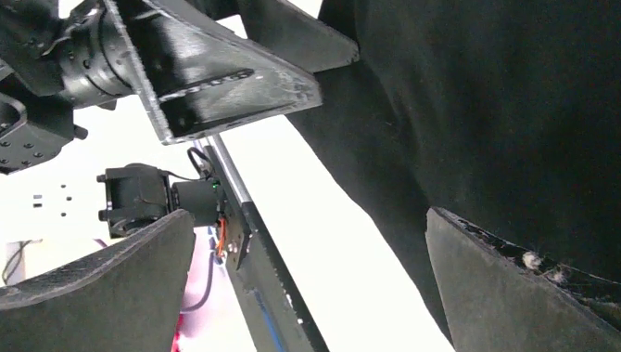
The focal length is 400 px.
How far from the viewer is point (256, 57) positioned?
187 mm

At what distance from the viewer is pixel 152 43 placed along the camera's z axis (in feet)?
0.637

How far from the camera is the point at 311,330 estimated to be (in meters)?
0.359

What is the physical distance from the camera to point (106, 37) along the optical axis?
0.776ft

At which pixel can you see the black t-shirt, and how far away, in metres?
[545, 85], 0.161 metres

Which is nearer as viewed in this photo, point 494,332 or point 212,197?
point 494,332

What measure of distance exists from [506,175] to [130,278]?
0.157 metres

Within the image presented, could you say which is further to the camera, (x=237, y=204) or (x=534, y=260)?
(x=237, y=204)

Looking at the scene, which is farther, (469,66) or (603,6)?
(469,66)

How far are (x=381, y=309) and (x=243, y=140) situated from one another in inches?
11.42

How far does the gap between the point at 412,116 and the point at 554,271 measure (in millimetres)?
153

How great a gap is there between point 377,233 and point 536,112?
130 mm

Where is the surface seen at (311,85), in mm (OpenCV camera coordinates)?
(1, -43, 189)

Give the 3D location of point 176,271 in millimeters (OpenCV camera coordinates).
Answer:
(-43, 31, 128)

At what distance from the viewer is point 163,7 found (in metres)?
0.178

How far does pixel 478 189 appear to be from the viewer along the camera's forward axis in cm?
19.2

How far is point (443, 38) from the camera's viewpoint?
20.3 cm

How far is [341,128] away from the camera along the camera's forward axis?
0.959ft
